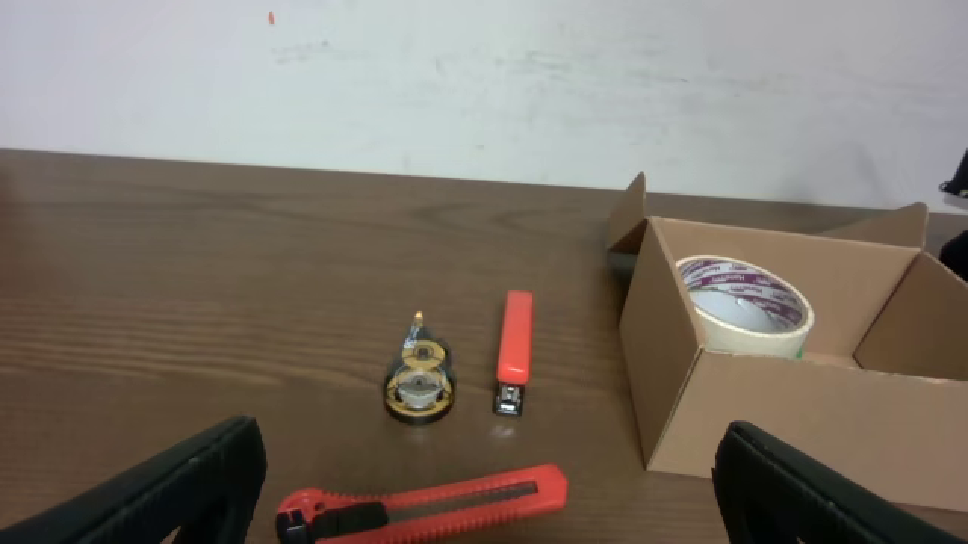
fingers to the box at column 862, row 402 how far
9.2 in
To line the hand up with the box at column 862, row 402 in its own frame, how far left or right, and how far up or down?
right by 7.2 in / down by 3.5 in
